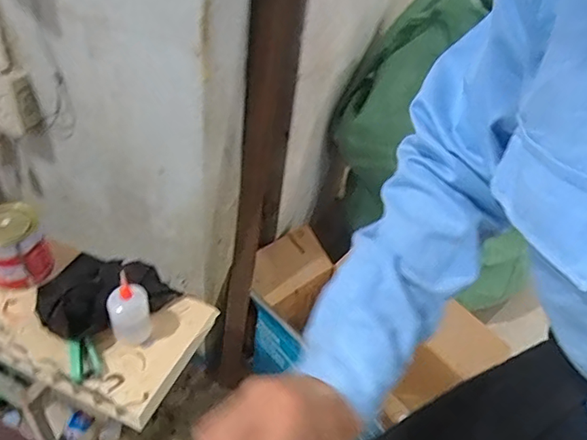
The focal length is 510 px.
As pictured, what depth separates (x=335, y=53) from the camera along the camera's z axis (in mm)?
1171

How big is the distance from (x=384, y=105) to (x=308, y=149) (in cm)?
21.6

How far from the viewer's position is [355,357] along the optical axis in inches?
14.93

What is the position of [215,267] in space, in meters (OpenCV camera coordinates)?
(-0.166, 0.102, 1.099)

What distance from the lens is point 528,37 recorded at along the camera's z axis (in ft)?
1.029

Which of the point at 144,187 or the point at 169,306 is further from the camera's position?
the point at 144,187

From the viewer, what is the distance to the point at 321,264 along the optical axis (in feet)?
4.261

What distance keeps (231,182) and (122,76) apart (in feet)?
0.940

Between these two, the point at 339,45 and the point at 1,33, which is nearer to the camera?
the point at 1,33

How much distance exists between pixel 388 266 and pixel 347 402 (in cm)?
11.3

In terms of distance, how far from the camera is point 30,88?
0.938 metres

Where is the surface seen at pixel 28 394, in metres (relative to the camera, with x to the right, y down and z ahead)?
(-0.398, 0.263, 0.770)

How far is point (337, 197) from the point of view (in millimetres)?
1761

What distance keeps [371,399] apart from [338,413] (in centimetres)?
3.4

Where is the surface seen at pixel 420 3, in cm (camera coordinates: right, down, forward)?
(34.3, -58.3, 138.5)

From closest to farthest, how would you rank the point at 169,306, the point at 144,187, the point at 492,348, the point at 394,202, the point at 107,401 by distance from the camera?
the point at 394,202 → the point at 107,401 → the point at 169,306 → the point at 144,187 → the point at 492,348

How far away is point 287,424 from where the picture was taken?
1.088ft

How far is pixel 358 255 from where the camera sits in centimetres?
46.0

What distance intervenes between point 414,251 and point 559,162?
148 millimetres

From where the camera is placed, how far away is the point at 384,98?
1253 mm

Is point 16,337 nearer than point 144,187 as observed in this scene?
Yes

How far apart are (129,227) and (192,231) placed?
0.487 ft

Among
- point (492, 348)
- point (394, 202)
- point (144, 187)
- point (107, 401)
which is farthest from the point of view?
point (492, 348)
